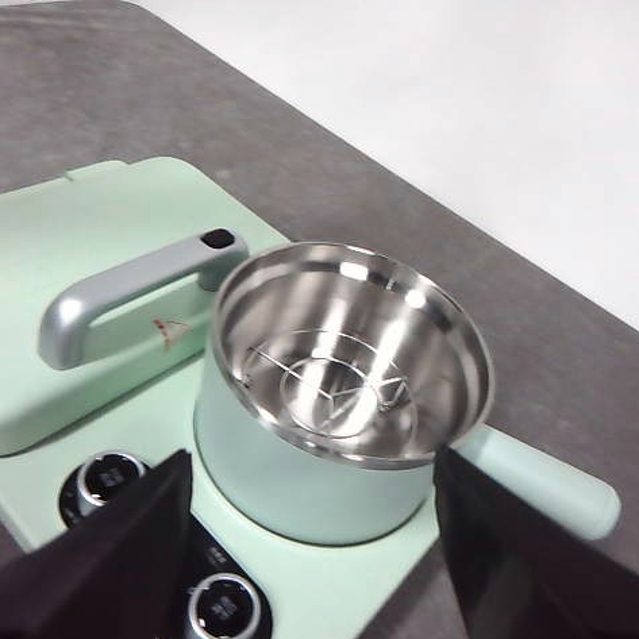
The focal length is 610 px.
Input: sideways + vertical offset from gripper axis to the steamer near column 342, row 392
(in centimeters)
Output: right by 1.8 cm / down by 10.5 cm
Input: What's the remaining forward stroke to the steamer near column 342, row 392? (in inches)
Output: about 9.1 in
